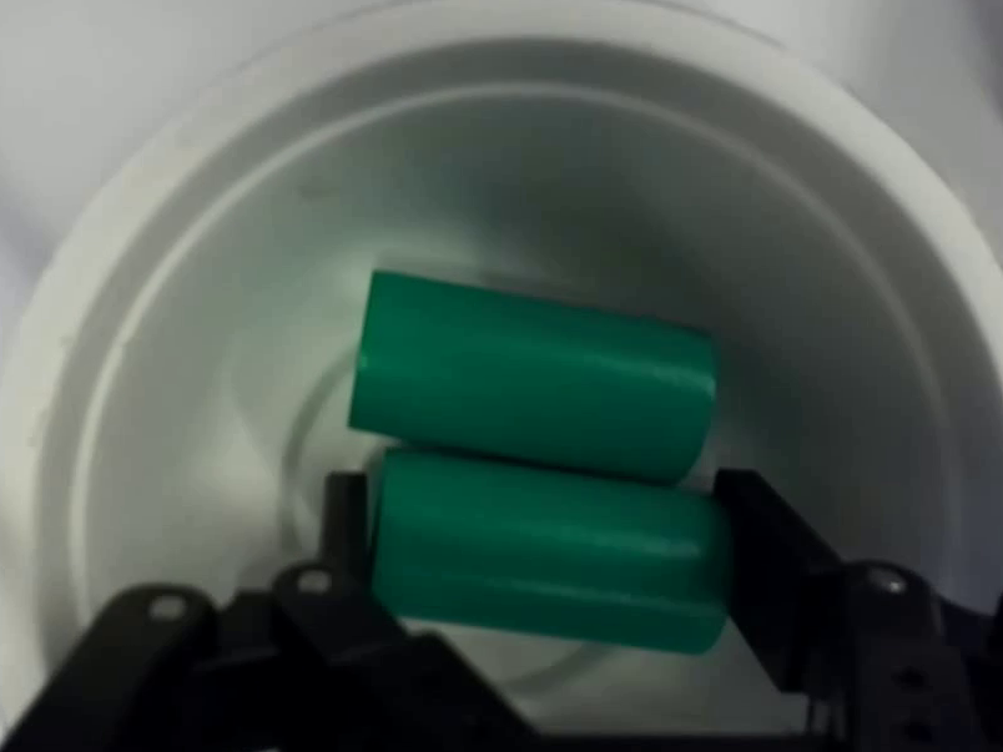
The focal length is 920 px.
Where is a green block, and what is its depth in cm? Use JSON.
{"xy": [563, 565], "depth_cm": 15.3}
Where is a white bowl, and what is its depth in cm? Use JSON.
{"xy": [162, 267], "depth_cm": 13.4}
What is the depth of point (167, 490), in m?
0.161
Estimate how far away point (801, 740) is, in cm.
9.6
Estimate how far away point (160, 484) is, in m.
0.159
